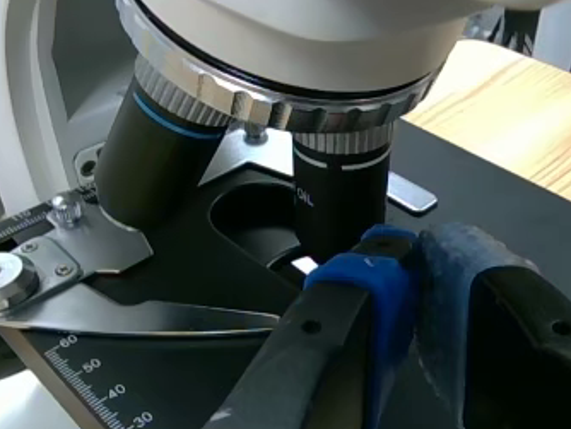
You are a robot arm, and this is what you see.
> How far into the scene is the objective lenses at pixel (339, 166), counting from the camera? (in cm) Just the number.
14.0
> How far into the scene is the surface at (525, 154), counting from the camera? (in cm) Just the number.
54.5
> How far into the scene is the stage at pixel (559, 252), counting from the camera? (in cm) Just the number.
17.2
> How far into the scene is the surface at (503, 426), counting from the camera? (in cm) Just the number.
9.8
